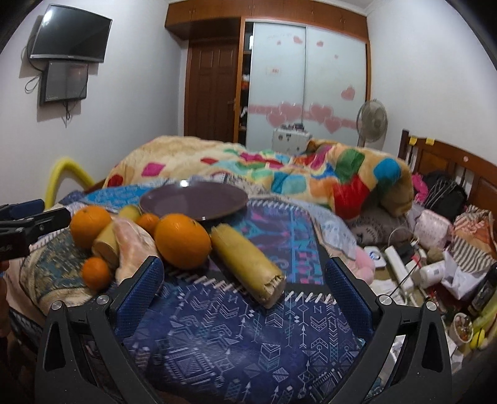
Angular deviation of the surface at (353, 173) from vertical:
13 deg
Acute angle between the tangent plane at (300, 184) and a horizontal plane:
19 deg
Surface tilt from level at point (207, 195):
6 deg
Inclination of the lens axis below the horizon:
22 deg
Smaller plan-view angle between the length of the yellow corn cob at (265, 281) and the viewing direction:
37 deg
